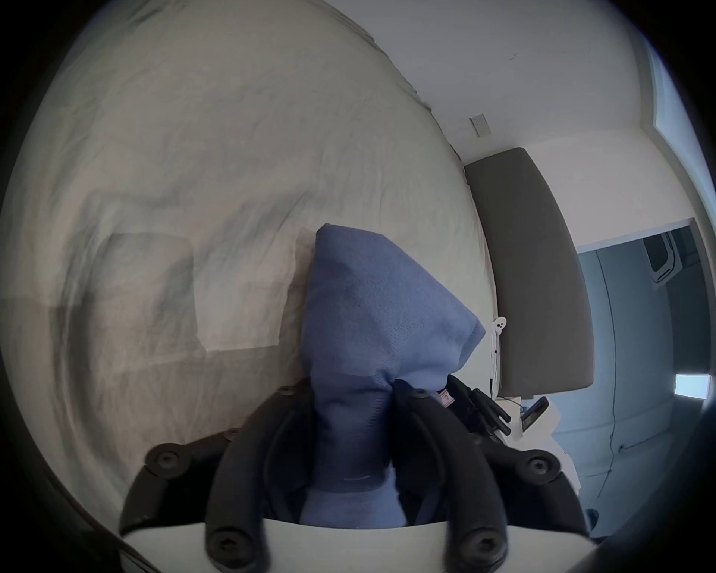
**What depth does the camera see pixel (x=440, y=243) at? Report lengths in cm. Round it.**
31 centimeters

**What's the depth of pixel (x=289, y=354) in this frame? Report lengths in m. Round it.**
0.11 meters

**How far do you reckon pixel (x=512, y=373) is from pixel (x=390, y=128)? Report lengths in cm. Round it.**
106 centimeters

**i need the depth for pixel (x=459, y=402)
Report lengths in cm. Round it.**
20 centimeters

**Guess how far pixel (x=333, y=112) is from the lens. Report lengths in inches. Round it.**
6 inches

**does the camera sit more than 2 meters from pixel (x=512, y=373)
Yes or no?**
no

